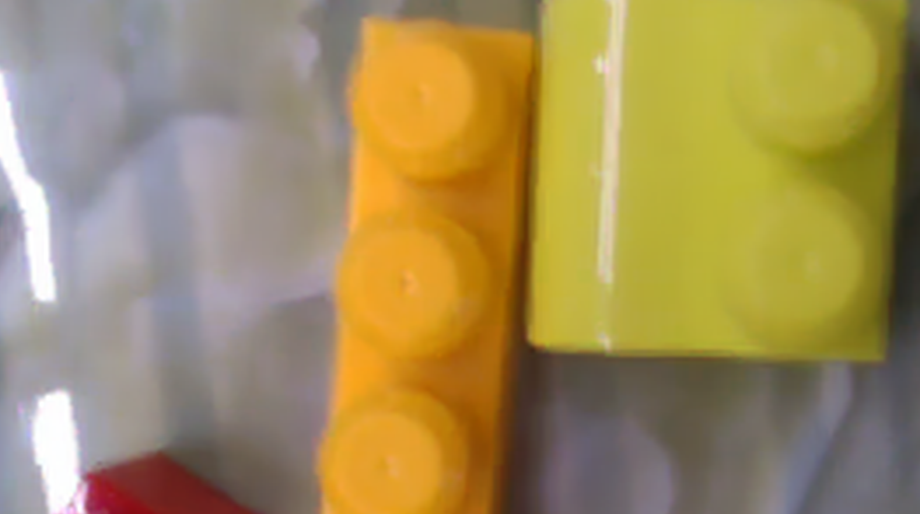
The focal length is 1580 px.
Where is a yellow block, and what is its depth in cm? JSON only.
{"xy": [439, 96], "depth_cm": 26.3}
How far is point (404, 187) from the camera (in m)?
0.275
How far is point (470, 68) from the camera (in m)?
0.263
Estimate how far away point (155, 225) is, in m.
0.307
